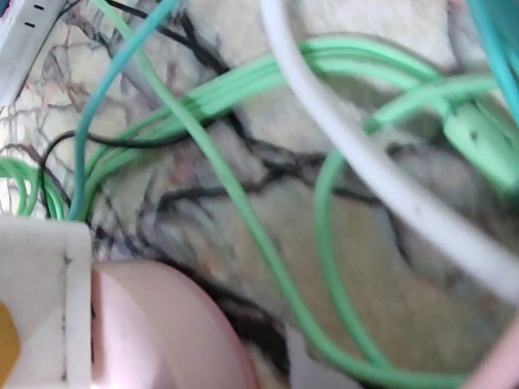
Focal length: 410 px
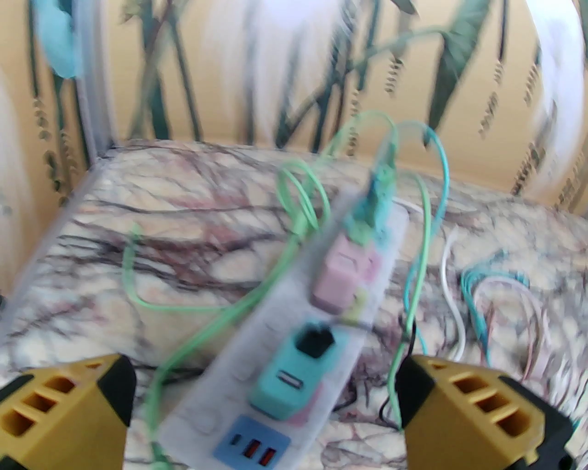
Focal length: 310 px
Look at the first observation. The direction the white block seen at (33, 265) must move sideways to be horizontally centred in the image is right.
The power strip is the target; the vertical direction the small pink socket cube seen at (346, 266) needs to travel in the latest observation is down.
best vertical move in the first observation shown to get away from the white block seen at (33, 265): down
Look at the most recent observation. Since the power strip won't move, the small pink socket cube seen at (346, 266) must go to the left in the image to meet it.
